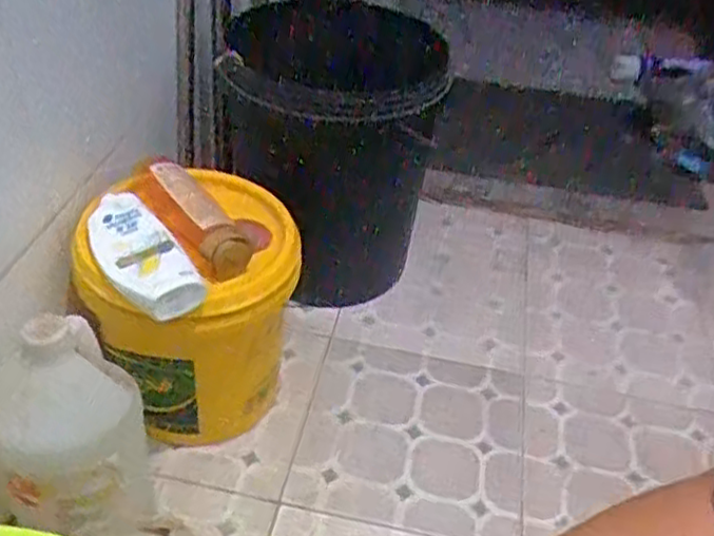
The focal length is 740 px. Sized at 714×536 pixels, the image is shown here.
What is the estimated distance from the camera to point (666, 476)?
39.43 inches

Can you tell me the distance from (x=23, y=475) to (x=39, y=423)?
59 millimetres

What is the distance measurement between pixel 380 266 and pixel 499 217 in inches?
12.42

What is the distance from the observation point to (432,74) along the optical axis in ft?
3.579

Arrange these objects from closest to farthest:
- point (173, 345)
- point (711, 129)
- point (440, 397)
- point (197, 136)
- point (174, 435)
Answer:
point (173, 345)
point (174, 435)
point (440, 397)
point (197, 136)
point (711, 129)

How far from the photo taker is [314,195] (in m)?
1.175

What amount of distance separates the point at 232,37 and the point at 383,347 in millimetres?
521

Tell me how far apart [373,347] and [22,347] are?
0.494 meters

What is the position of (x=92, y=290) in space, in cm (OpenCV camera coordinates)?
(-28.2, 2.4, 78.9)

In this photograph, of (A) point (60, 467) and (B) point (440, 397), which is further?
(B) point (440, 397)

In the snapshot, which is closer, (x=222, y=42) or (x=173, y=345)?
(x=173, y=345)

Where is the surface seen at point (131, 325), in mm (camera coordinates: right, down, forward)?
(-243, 62, 795)

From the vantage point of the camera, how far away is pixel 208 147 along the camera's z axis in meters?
1.219

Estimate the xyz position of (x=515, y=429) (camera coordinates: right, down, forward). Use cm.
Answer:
(22.1, 22.6, 103.1)

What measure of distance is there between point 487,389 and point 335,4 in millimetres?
577

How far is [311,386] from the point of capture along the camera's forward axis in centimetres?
103.6

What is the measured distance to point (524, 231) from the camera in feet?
4.439

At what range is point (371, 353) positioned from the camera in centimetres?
111.3

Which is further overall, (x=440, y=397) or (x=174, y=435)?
(x=440, y=397)

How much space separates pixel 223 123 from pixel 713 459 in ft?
2.872

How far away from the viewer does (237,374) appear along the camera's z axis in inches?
34.68

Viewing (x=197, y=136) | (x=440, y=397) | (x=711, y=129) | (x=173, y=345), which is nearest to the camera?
(x=173, y=345)

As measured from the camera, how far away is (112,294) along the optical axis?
764 millimetres
